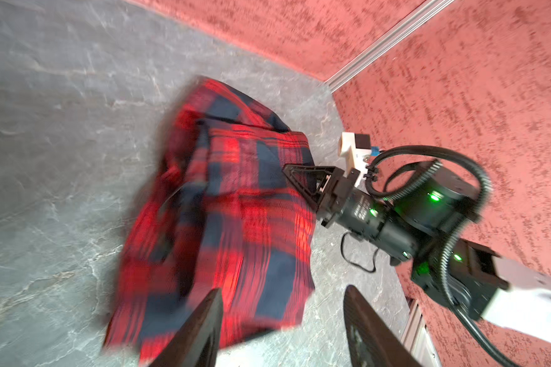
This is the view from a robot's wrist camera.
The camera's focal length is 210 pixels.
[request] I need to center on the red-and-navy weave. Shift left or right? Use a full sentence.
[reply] With respect to the fingers, the red-and-navy weave is located on the left.
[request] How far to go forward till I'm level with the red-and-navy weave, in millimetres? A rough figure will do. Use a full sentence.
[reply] The approach-axis offset between the TCP and the red-and-navy weave is 113 millimeters.
